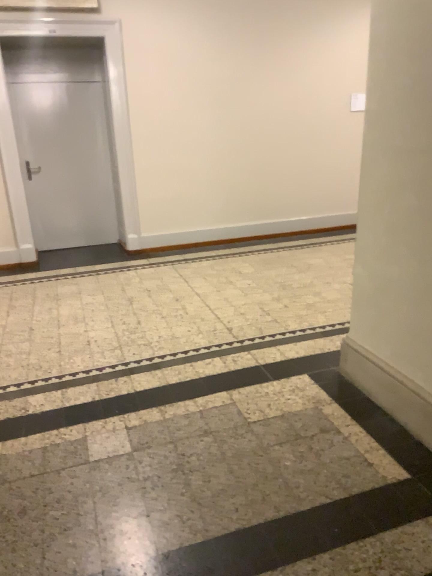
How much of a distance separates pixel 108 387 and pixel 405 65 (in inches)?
89.9

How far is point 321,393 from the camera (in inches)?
105

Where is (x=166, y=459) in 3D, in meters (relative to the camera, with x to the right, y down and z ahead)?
(-0.23, 0.83, 2.20)

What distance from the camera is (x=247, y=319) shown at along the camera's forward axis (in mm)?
3682

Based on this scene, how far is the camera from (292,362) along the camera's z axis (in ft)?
9.93

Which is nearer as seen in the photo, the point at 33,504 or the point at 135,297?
the point at 33,504

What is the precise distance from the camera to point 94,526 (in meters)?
1.85

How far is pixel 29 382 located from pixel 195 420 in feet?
3.70

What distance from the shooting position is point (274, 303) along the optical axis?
3.97 metres

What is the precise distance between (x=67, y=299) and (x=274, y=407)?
2.44m

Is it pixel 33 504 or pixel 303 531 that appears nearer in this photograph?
pixel 303 531

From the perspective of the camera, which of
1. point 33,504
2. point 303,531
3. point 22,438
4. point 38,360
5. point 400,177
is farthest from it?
point 38,360

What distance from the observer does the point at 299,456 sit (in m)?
2.18

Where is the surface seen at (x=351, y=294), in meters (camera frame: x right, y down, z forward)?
(0.80, 0.08, 2.77)

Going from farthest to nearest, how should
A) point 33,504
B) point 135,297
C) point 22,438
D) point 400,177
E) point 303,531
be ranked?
point 135,297 → point 22,438 → point 400,177 → point 33,504 → point 303,531

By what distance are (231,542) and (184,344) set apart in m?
1.67

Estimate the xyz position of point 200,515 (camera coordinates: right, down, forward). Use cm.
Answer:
(-6, 93, 188)

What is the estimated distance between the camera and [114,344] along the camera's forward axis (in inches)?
132

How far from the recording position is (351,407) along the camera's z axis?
2.54 m

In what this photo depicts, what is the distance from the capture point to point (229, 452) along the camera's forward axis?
2.23 metres

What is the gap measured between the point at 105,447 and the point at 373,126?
6.68 ft

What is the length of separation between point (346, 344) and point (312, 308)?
1.05m
